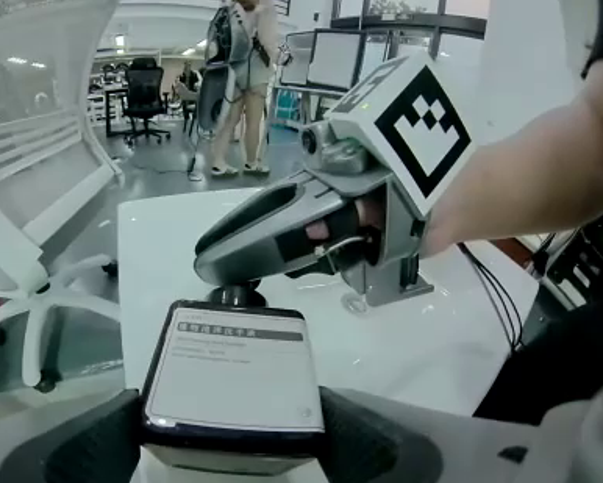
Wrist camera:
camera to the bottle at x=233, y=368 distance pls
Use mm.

I'd say 83 mm.

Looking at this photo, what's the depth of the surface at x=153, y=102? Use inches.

Estimated at 98 in.

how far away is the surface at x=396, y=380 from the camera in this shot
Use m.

Somewhere near 0.18 m.

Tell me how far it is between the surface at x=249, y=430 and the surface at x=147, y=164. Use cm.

About 247 cm.

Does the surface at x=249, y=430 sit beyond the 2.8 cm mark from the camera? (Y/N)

Y

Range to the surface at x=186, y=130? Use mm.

3290 mm or so.

